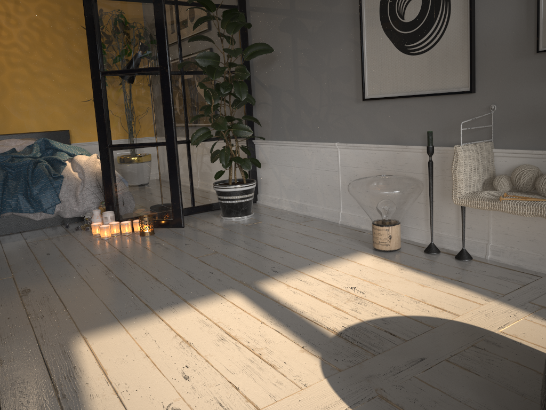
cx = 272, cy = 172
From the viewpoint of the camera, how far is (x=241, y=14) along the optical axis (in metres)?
3.85

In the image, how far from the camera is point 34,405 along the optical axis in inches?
57.7

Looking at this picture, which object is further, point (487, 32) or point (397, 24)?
point (397, 24)

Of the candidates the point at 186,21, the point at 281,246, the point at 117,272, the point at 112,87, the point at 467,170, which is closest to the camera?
the point at 467,170

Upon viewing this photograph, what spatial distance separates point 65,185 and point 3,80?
2.50 meters

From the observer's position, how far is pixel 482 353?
161 centimetres

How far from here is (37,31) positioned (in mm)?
5712

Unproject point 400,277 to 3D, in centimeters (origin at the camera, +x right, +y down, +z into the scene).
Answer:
(64, 52, 236)

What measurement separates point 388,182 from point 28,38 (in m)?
4.99

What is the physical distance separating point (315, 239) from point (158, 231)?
1244 mm

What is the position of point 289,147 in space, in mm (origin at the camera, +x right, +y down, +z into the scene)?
(141, -210, 3959)

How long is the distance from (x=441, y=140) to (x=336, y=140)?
91 cm

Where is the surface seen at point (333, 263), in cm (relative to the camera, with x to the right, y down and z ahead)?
(33, 50, 261)

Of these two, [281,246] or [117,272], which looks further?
[281,246]

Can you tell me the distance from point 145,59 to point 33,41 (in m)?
3.04

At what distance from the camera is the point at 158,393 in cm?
149

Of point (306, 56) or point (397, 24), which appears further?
point (306, 56)

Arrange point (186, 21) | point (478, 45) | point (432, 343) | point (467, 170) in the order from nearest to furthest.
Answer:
point (432, 343) < point (467, 170) < point (478, 45) < point (186, 21)

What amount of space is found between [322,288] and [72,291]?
4.22 ft

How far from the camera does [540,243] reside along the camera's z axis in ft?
7.55

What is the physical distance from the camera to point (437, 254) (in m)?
2.66

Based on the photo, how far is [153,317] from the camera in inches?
80.8

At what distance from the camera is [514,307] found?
1937 millimetres
